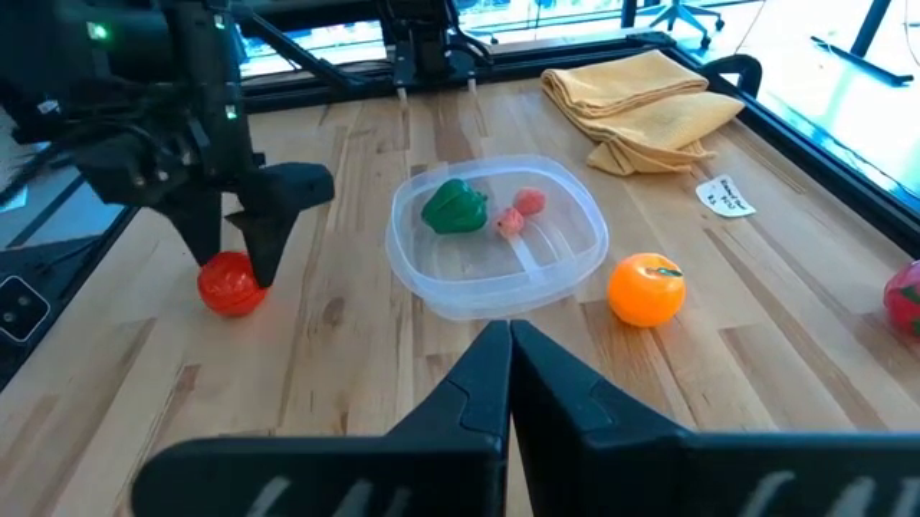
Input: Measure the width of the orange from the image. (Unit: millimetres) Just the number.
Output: 53
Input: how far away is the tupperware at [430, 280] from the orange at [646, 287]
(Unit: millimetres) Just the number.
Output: 159
